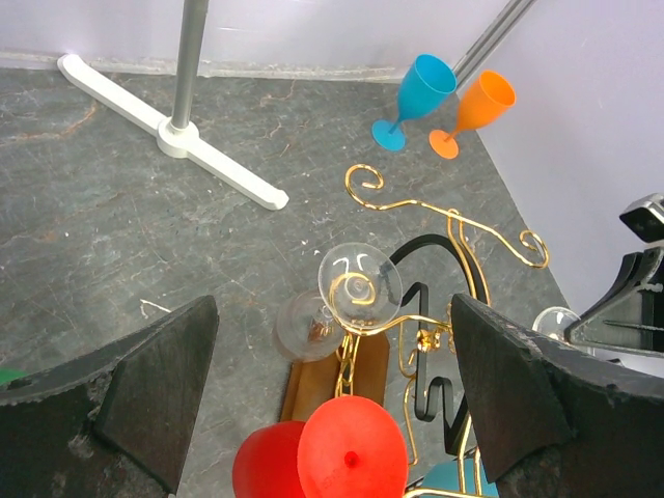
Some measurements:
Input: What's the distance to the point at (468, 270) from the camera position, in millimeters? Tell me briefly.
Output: Roughly 359 millimetres.
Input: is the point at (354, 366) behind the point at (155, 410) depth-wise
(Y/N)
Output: Y
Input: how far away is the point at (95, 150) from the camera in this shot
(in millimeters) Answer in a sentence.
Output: It's about 554 millimetres away.
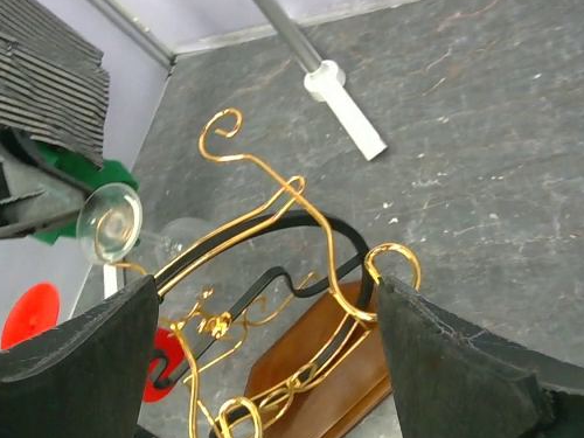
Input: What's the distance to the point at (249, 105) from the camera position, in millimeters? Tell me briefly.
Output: Roughly 801 millimetres.
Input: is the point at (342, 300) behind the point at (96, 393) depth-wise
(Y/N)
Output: Y
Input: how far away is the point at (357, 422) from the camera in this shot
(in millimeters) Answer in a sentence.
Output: It's about 470 millimetres away.
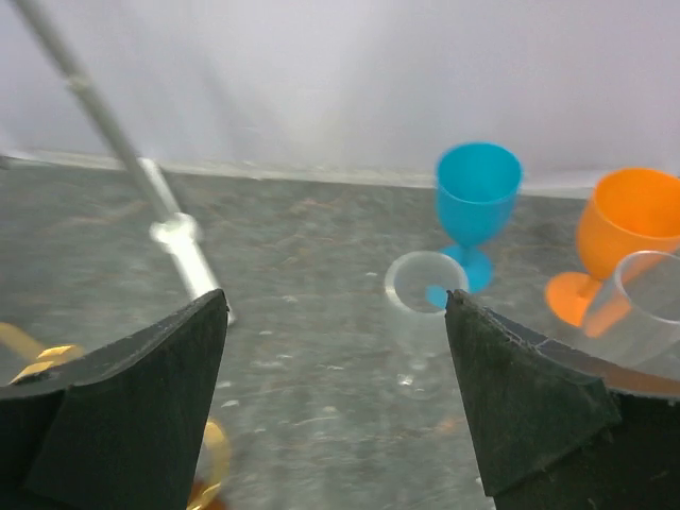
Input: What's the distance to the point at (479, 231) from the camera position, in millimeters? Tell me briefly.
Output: Roughly 409 millimetres.
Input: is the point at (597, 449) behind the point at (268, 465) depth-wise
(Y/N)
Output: N
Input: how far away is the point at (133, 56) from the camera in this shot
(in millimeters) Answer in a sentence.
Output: It's about 540 millimetres away.
